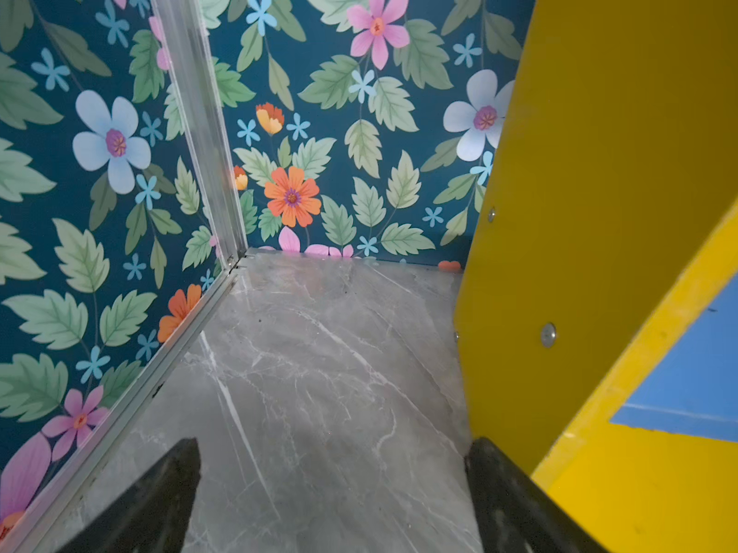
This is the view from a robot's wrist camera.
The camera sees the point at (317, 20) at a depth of 34.1 cm.
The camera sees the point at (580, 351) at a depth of 13.5 cm.
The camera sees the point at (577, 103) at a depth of 15.7 cm.
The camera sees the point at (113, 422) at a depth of 26.3 cm.
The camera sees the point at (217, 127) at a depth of 40.2 cm.
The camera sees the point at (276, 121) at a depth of 40.1 cm.
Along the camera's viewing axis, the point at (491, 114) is 37.9 cm out.
